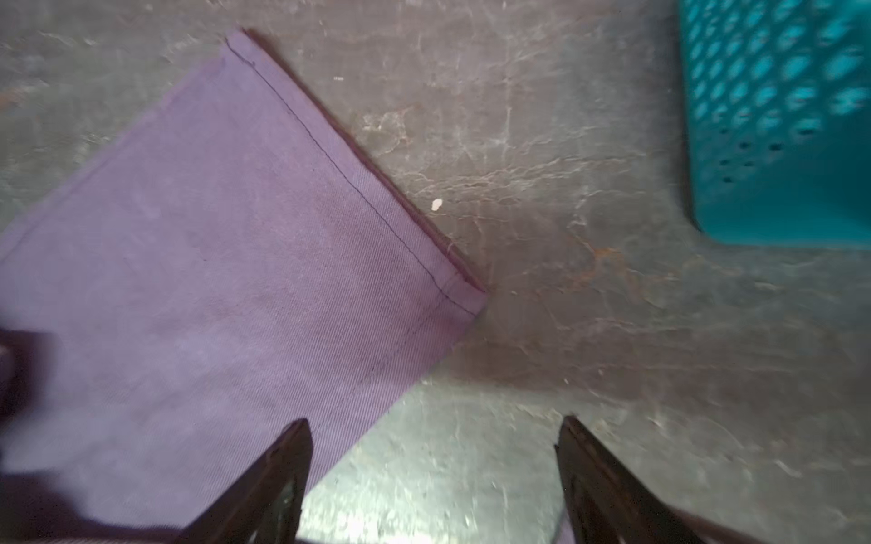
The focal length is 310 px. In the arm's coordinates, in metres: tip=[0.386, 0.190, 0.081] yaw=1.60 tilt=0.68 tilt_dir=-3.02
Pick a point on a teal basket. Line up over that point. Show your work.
Teal basket: at (775, 65)
Going straight down, the gripper lands at: (440, 398)
Gap right in the image: about 0.130 m
Gap up in the image: about 0.125 m
Image right, in the arm's axes = (cos(yaw), sin(yaw)) = (cos(1.60), sin(1.60)) = (-0.029, 1.000)
Image up, in the arm's axes = (-sin(yaw), cos(yaw)) = (-1.000, -0.029)
Move = gap right * image right + gap up * image up = 0.130 * (-0.029, 1.000) + 0.125 * (-1.000, -0.029) = (-0.129, 0.126) m
Goal = tip + move = (0.386, 0.190) + (-0.129, 0.126) = (0.257, 0.316) m
Distance to move = sqrt((-0.129)^2 + 0.126^2) = 0.180 m
Lined up to begin with (within 0.02 m)? 0.180 >= 0.02, so no
